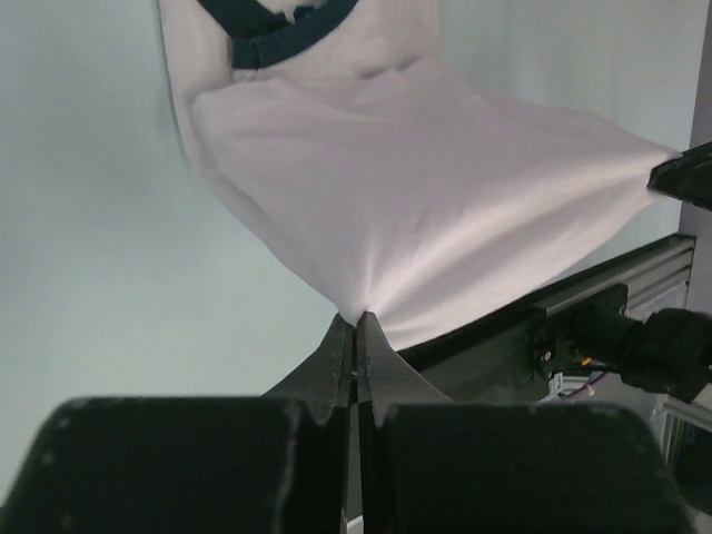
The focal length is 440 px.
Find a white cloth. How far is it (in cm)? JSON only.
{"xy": [468, 228], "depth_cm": 17.4}
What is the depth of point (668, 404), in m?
0.77
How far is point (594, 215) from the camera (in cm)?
20.4
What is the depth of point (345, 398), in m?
0.08
